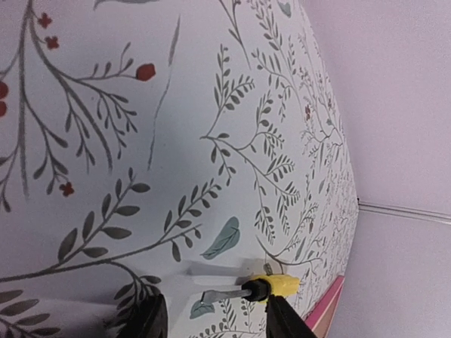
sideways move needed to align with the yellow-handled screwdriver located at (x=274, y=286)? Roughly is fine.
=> Right: 4cm.
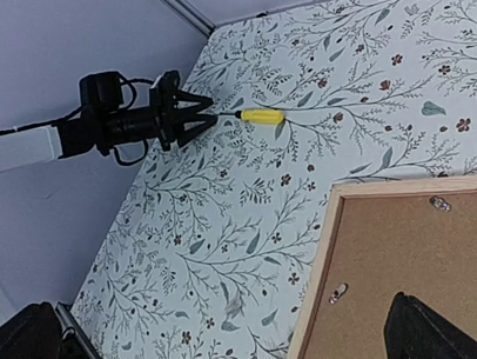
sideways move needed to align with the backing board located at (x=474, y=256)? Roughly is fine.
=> Right: 22cm.
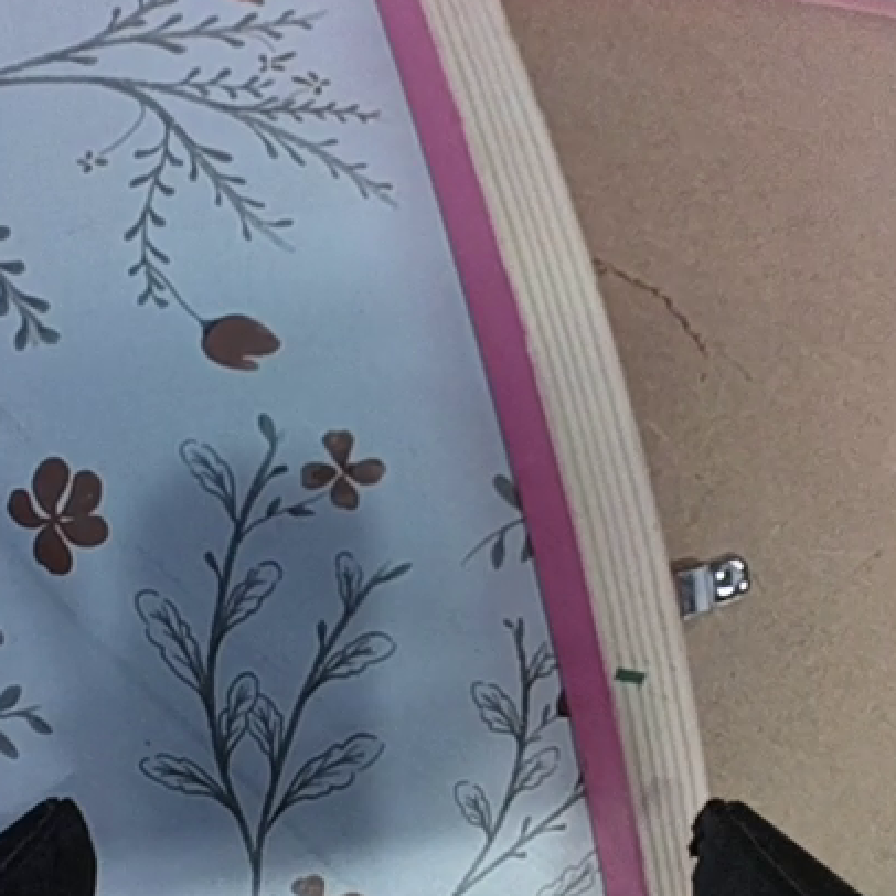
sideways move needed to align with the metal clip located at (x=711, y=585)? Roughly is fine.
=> Right: 5cm.
